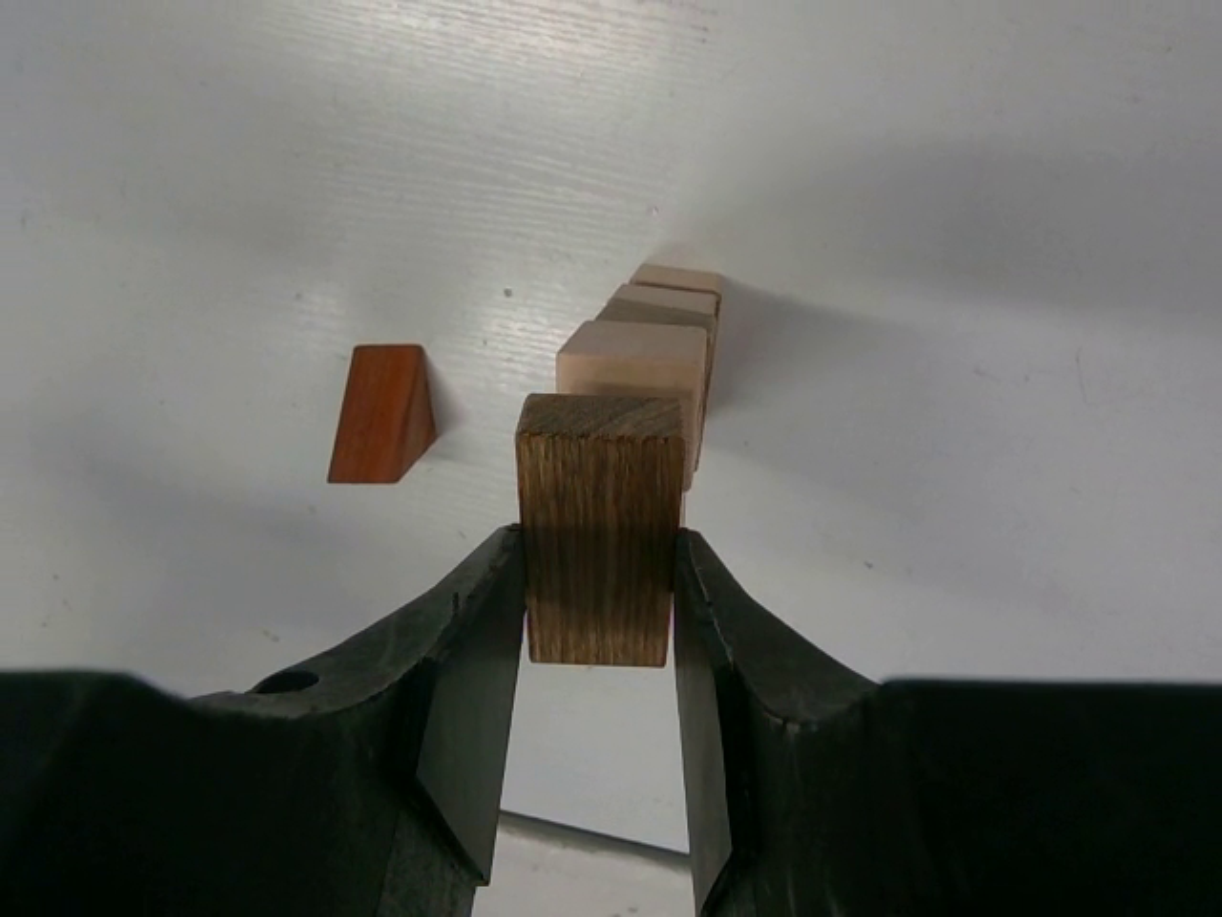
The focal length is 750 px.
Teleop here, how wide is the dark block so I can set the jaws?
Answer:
Approx. 2.9 centimeters
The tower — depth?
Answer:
Approx. 15.3 centimeters
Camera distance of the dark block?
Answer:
Approx. 14.0 centimeters
